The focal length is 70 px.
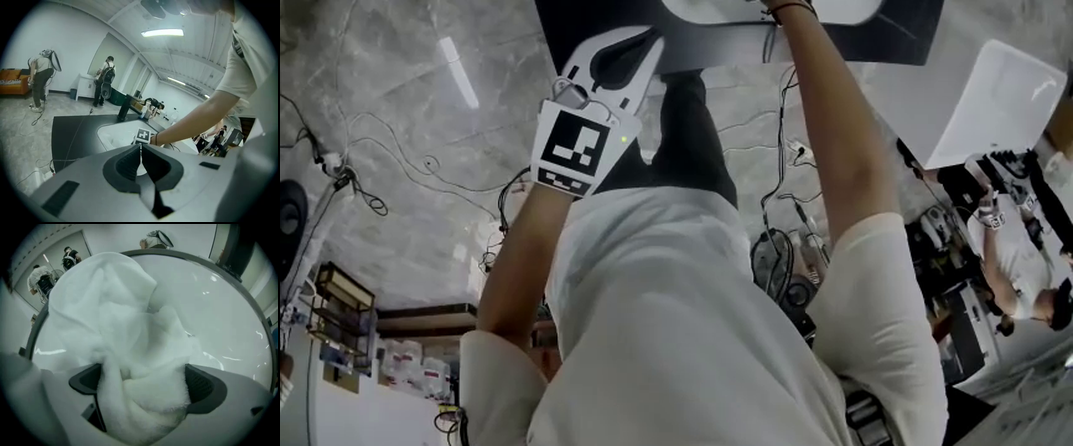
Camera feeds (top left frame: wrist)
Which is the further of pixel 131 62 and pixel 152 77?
pixel 152 77

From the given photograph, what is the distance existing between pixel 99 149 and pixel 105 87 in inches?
80.84

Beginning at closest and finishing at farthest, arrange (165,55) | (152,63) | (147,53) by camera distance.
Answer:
(165,55) < (147,53) < (152,63)

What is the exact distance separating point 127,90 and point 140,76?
1177 millimetres

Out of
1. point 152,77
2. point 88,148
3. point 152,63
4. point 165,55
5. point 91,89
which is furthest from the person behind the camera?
point 152,77

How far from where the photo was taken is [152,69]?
3989 mm

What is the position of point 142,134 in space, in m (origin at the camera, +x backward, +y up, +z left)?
(-0.265, -0.097, -0.009)

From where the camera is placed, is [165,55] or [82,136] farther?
[165,55]

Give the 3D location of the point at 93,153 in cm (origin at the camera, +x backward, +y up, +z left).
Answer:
(-17.3, -14.3, 16.2)

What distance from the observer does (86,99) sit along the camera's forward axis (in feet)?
6.43

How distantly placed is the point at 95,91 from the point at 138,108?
1975 mm

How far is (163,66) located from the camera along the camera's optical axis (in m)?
3.43

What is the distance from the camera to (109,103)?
2.68m

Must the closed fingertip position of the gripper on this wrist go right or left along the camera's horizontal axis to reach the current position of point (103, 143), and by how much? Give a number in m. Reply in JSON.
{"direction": "left", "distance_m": 0.160}

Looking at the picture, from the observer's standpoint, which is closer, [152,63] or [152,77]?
[152,63]

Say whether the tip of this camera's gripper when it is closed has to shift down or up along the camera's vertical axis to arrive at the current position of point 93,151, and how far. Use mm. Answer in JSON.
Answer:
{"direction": "down", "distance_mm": 86}

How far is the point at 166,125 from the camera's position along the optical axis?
143.14 inches

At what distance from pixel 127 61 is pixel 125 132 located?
360.5 cm

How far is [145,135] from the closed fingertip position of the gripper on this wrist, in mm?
163

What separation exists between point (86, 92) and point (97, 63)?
1271mm

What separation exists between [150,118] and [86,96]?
2.24 metres

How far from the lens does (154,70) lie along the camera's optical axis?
4.08 m

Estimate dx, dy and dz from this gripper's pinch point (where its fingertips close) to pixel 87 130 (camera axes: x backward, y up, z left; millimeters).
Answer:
(-131, -29, 245)

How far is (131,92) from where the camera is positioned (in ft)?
13.39

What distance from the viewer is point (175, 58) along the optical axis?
83.06 inches

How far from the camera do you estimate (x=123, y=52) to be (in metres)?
2.34

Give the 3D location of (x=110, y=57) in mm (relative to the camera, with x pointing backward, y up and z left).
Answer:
(-1615, 1756, 955)
